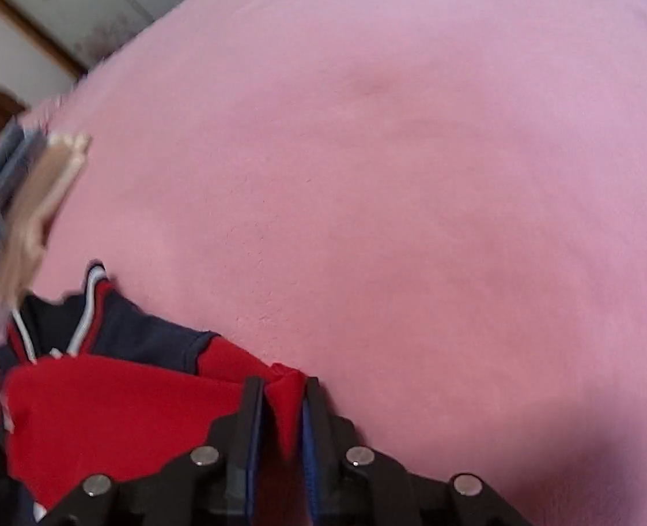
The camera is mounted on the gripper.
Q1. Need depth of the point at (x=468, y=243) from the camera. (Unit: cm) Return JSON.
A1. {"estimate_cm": 10.3}

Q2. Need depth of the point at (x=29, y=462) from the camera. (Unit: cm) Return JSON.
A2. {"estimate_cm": 12.5}

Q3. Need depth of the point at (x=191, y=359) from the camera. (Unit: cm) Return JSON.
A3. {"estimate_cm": 12.3}

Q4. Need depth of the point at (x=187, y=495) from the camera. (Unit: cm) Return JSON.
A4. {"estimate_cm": 5.5}

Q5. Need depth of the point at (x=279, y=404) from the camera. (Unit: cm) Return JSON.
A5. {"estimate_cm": 9.9}

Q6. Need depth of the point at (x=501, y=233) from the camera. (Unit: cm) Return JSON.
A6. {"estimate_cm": 9.9}

